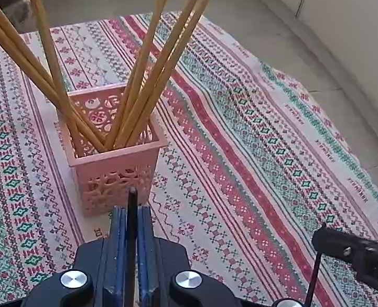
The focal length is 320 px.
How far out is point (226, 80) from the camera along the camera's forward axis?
1.472ft

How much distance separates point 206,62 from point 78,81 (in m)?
0.191

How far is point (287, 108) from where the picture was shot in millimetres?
458

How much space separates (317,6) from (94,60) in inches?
33.74

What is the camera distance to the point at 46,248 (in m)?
0.271

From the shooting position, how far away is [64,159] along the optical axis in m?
0.335

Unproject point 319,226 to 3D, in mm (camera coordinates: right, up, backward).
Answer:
(153, -84, -348)

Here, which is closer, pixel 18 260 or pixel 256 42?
pixel 18 260

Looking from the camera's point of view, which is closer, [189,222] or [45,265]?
[45,265]

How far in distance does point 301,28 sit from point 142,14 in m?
0.776

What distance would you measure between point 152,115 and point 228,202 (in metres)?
0.138

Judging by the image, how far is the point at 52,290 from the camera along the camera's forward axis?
66 mm

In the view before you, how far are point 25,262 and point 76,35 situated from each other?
35.2cm

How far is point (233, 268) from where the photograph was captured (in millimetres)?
299

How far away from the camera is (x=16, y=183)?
302 mm

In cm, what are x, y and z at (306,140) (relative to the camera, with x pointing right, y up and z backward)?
(16.3, 1.6, -42.5)

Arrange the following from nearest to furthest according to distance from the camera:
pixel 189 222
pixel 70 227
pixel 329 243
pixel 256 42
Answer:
pixel 329 243 < pixel 70 227 < pixel 189 222 < pixel 256 42

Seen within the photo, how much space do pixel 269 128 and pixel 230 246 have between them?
0.179 metres

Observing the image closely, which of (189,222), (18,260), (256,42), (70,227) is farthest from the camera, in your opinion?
(256,42)

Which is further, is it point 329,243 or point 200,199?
point 200,199

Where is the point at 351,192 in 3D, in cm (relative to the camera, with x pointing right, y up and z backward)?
(21.4, -5.2, -38.3)

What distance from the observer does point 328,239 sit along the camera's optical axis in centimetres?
22.0

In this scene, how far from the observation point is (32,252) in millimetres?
265
